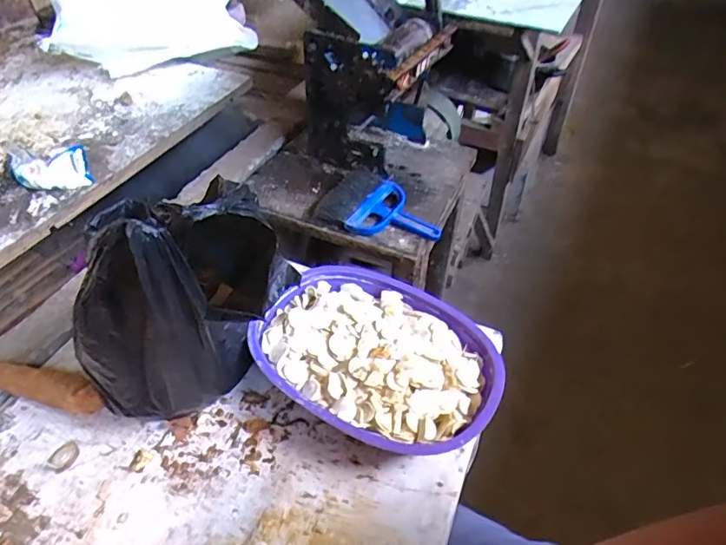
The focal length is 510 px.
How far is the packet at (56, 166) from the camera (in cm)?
87.9
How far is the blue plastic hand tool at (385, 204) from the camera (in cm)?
86.2
